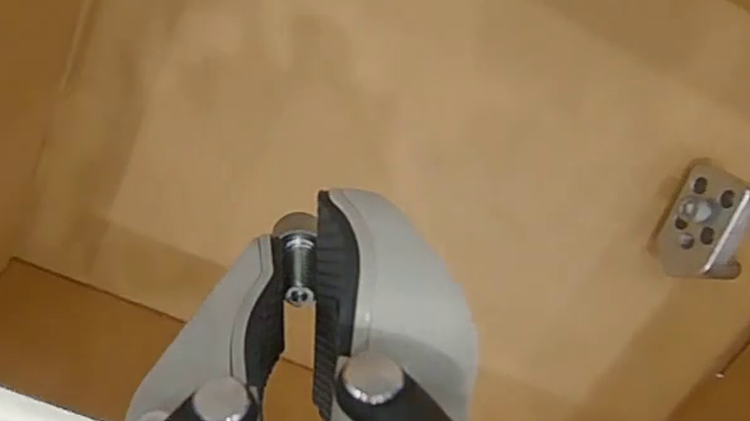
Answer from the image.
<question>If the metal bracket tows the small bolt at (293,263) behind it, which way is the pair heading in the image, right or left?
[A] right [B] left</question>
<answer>[A]</answer>
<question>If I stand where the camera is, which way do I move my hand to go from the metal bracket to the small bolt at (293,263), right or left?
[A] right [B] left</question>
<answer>[B]</answer>
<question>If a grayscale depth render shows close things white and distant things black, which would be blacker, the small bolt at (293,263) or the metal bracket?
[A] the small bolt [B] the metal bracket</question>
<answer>[B]</answer>
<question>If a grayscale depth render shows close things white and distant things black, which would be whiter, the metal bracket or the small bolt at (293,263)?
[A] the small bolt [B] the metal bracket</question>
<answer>[A]</answer>
